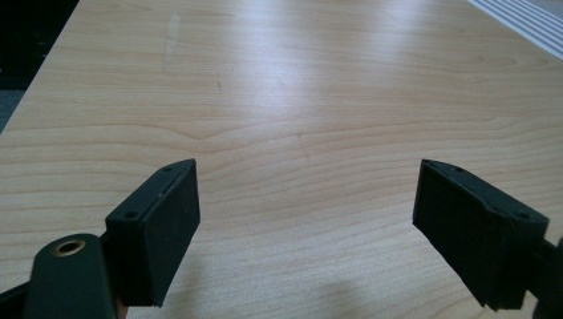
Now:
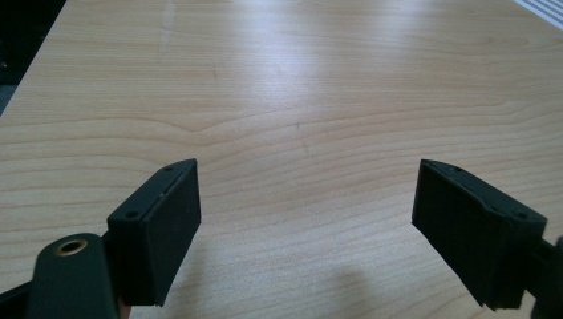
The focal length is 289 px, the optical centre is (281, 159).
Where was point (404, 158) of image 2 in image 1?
[401, 169]
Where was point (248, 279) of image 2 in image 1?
[253, 283]
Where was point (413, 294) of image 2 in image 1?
[411, 300]
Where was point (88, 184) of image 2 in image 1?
[95, 187]
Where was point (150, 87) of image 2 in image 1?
[156, 95]
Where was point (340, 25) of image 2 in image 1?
[339, 41]
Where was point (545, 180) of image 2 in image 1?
[534, 192]
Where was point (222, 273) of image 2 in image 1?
[227, 277]
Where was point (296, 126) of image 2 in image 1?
[298, 136]
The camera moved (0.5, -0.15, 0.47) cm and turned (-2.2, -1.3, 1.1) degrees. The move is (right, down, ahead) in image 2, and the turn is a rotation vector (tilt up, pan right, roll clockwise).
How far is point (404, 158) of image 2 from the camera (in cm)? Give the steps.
Same point in image 1: (401, 169)
Lens distortion: small
With the camera's turn undone = (401, 169) rotated by (2.2, 1.3, -1.1) degrees = (409, 156)
Disparity in x = 409 − 404 = 5 px, too small to triangulate
Depth by eye ≈ 16.1 cm
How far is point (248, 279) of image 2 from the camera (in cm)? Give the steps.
Same point in image 1: (253, 283)
Lens distortion: small
With the camera's turn undone = (253, 283) rotated by (2.2, 1.3, -1.1) degrees = (262, 270)
Disparity in x = 262 − 248 = 14 px
Pixels from centre = 262 − 281 = -19 px
Depth = (focal length × move right − pixels from centre × move ahead) / disparity = (289 × 0.5 − (-19) × 0.47) / 14 = (144.5 − (-8.93)) / 14 = 153.43 / 14 = 11.0 cm
